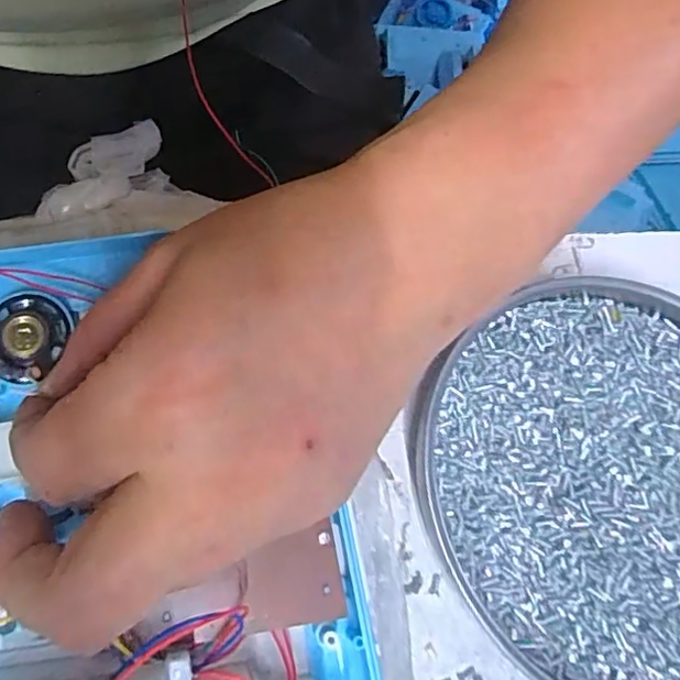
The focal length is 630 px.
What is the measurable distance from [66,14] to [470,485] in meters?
0.230

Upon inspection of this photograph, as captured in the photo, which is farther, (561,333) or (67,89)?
(67,89)

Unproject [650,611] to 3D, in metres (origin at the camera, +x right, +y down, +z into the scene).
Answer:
(0.095, 0.083, 0.255)

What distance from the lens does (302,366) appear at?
0.479 ft

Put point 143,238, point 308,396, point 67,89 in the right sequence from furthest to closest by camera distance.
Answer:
point 67,89
point 143,238
point 308,396

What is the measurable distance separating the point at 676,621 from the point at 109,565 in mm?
197

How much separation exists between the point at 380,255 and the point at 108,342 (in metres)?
0.077

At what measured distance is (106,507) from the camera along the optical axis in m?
0.143

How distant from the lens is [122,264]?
8.03 inches

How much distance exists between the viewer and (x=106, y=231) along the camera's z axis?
20.7 cm

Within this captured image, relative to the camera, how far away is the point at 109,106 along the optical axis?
0.331 metres

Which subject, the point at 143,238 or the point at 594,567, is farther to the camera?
the point at 594,567

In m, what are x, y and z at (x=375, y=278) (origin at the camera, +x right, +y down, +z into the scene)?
(0.007, -0.016, 0.155)

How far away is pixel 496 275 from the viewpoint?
0.175m

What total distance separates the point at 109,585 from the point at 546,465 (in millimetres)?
171

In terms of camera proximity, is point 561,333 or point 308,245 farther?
point 561,333

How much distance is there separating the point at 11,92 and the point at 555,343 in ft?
0.990

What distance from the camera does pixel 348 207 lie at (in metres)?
0.155

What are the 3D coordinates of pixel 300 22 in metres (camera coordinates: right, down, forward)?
(-0.022, -0.178, 0.329)

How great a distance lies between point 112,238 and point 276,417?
0.341 ft

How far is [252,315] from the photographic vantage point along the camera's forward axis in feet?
0.460

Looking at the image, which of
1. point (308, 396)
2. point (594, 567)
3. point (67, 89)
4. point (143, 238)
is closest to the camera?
point (308, 396)

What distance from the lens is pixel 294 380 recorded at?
0.144 m
